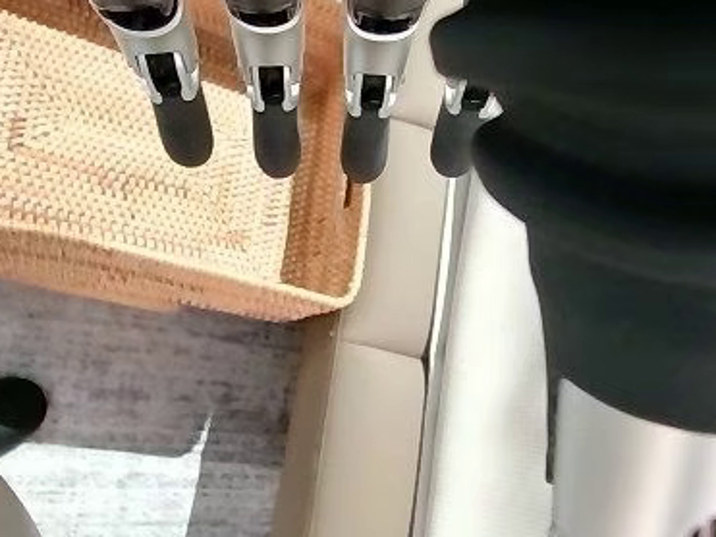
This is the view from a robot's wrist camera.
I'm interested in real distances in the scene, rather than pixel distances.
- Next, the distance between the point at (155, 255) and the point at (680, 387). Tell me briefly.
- Approximately 14.8 inches.
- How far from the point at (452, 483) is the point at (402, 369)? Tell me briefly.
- 3.5 inches
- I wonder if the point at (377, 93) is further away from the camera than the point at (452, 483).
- Nope.
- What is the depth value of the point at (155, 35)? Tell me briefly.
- Depth: 4.9 inches.
